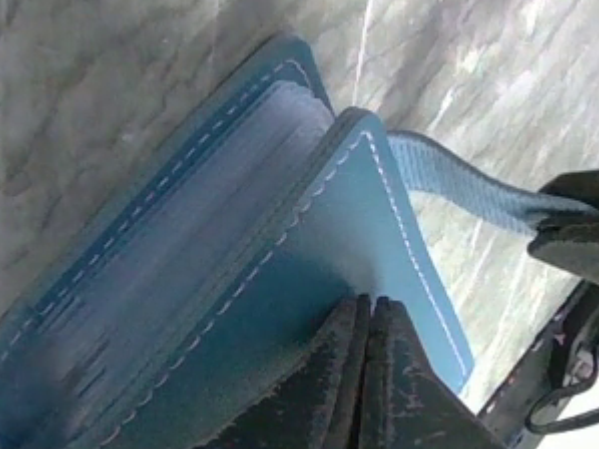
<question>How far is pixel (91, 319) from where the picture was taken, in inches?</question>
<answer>4.9 in</answer>
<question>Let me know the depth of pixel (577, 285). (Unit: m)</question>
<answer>0.388 m</answer>
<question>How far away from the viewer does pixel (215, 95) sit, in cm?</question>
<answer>13.5 cm</answer>
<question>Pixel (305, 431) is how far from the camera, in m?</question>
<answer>0.088 m</answer>
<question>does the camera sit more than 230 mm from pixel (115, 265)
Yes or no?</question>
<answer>no</answer>
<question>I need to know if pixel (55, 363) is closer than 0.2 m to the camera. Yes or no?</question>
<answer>yes</answer>
